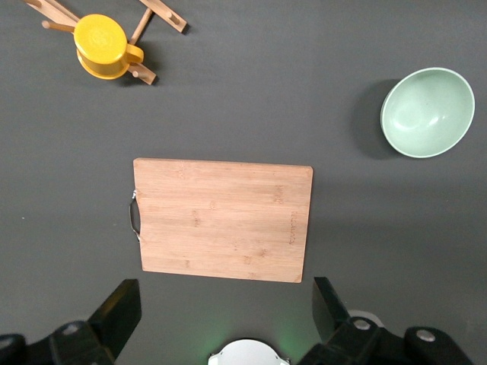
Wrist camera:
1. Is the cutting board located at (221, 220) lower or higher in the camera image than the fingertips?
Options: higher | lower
higher
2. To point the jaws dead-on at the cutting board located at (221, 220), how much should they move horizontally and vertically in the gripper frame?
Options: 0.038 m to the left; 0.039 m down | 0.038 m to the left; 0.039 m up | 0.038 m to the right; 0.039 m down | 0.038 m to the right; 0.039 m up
0.038 m to the left; 0.039 m down
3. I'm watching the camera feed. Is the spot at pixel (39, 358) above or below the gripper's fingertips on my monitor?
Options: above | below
below
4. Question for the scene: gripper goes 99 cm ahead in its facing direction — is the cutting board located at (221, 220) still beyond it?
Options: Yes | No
No
